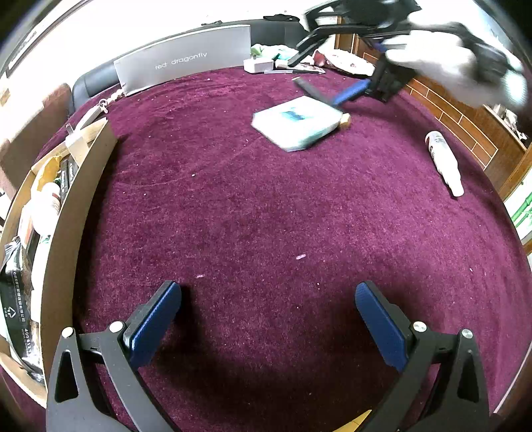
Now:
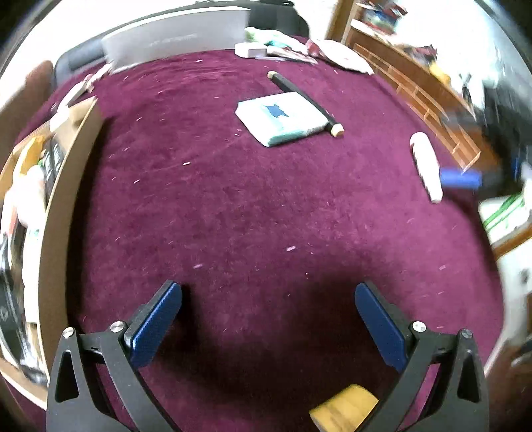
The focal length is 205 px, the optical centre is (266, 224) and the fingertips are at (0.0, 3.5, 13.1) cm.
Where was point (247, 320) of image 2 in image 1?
[250, 333]
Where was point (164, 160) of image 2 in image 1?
[172, 172]
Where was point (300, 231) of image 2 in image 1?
[310, 238]
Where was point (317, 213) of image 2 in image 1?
[329, 218]
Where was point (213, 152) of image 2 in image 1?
[221, 162]
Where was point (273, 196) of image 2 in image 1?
[282, 203]
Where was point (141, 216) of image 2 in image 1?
[147, 226]
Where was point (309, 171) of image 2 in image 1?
[320, 176]
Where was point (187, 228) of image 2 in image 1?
[191, 238]
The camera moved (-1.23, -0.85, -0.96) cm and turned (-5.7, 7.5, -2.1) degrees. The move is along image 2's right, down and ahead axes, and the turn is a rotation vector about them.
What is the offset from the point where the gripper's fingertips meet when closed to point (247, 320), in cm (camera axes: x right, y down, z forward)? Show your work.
Same point in image 1: (250, 333)
Lens distortion: large, but it has little effect on this depth
Without the rotation = (250, 333) rotated by (5.7, -7.5, 2.1) degrees = (220, 309)
Shift in x = 220 − 247 = -27 px
Pixels from centre = 220 − 266 = -46 px
Depth = (focal length × move right − pixels from centre × move ahead) / shift = (205 × (-1.23) − (-46) × (-0.96)) / (-27) = (-252.15 − 44.16) / (-27) = -296.31 / (-27) = 11.0 cm
Right of the camera ≈ -1.1 cm
Down from the camera ≈ 5.6 cm
From the fingertips = (right, down, depth) − fingertips = (-1.1, 5.6, 11.0) − (0.0, 3.5, 13.1) = (-1.1, 2.1, -2.1) cm
Would the fingertips close on that exact spot? maybe
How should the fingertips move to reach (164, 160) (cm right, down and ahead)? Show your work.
Same point in image 1: (172, 172)
Lens distortion: too large to triangulate
Estimated depth ≈ 15.5 cm
Right of the camera ≈ -8.9 cm
Down from the camera ≈ -5.6 cm
From the fingertips = (right, down, depth) − fingertips = (-8.9, -5.6, 15.5) − (0.0, 3.5, 13.1) = (-8.9, -9.1, 2.4) cm
Would the fingertips close on that exact spot? no
